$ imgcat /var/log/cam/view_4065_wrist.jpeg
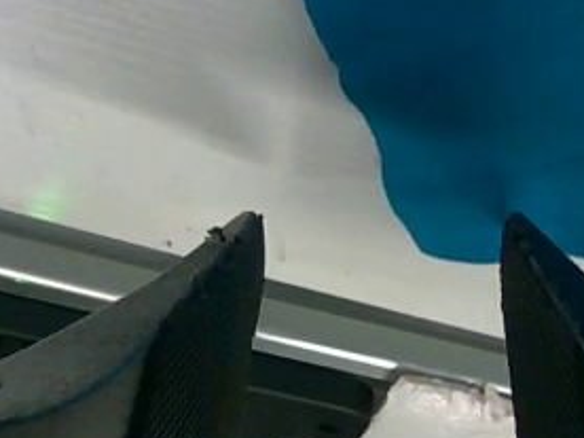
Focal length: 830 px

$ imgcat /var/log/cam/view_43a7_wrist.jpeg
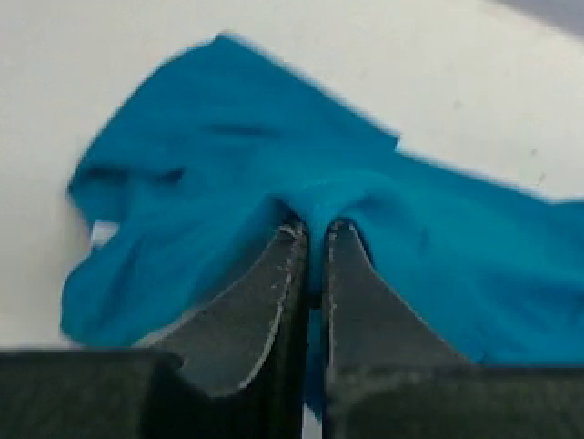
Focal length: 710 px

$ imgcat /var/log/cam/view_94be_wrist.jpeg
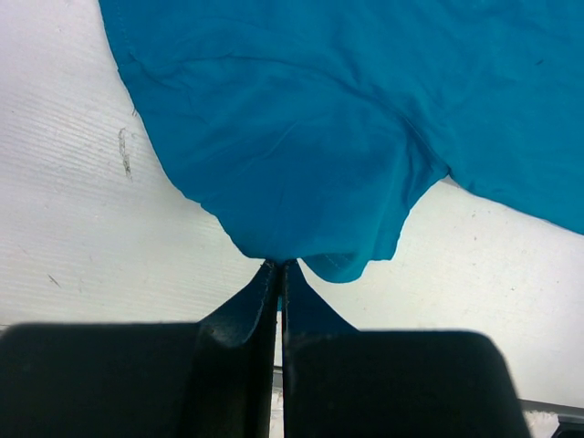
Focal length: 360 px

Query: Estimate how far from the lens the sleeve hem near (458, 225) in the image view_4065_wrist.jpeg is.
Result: 6.3 inches
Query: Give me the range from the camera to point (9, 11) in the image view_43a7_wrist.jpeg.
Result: 23.4 inches
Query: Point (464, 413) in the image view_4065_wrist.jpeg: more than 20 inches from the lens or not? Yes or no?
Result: no
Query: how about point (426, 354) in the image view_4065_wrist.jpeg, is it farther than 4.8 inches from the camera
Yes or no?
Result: yes
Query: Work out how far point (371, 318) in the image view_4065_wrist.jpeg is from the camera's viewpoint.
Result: 8.0 inches
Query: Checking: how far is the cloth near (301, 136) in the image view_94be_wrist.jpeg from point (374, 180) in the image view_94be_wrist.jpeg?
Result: 2.1 inches
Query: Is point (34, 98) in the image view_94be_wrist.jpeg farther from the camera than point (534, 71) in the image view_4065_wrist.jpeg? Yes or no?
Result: yes
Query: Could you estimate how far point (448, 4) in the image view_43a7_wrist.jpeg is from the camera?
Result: 29.2 inches
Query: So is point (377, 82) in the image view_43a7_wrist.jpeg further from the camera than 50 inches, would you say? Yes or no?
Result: no
